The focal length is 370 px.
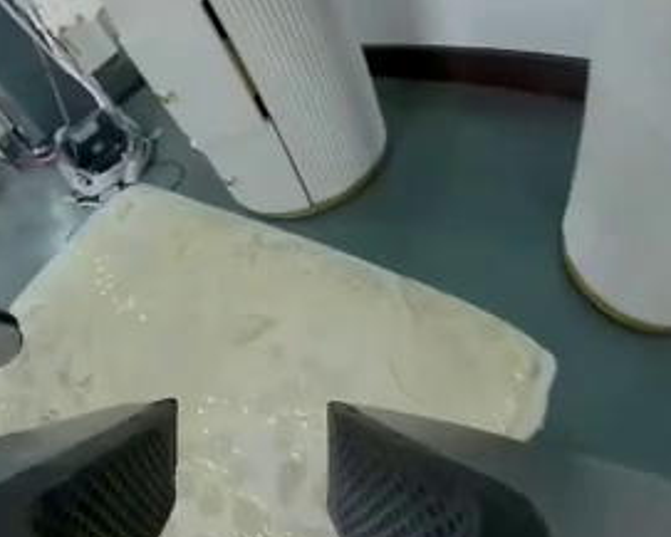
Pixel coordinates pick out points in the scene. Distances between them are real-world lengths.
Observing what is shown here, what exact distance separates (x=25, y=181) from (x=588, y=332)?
2521 mm

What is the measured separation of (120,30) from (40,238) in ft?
3.84

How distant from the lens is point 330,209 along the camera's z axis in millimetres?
789

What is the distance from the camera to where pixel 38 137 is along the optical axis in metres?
1.49

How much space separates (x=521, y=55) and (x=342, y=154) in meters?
0.48

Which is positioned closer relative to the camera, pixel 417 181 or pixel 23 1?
pixel 417 181

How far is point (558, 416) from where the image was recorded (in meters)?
0.47

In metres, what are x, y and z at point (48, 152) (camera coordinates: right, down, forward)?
(-1.500, -0.601, 1.537)

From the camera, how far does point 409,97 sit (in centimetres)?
92.5

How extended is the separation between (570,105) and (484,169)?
0.919 feet

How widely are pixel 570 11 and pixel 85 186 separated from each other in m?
1.53

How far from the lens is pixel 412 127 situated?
2.814ft

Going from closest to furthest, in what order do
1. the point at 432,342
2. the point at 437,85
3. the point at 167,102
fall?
the point at 432,342
the point at 167,102
the point at 437,85

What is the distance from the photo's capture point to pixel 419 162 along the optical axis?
0.79 meters

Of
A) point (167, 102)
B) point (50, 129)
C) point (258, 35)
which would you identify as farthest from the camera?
point (50, 129)

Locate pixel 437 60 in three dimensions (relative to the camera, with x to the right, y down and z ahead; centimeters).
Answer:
(27.9, -51.9, 88.2)

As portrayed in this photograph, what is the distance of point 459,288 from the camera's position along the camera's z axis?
619mm

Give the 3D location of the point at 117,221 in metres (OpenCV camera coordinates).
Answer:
(-0.164, -0.034, 0.250)

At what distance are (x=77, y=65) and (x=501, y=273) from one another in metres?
1.90

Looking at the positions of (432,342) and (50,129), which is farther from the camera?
(50,129)

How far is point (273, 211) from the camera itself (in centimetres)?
78.4

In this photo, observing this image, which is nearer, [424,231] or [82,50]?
[424,231]

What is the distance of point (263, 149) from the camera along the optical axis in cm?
63.7
